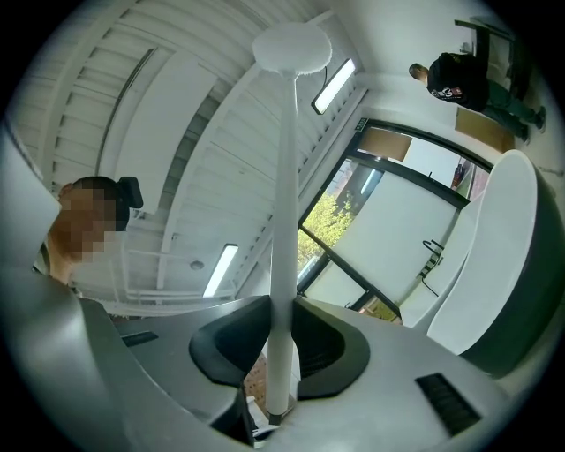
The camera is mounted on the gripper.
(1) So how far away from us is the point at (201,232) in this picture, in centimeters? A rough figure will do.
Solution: 215 centimeters.
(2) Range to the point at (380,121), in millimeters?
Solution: 2206 millimeters.
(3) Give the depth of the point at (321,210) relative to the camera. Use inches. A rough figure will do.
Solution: 109 inches.
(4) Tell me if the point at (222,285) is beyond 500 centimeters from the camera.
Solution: No.
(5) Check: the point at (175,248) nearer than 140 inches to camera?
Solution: Yes.
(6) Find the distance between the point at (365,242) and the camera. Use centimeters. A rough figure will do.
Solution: 206 centimeters.
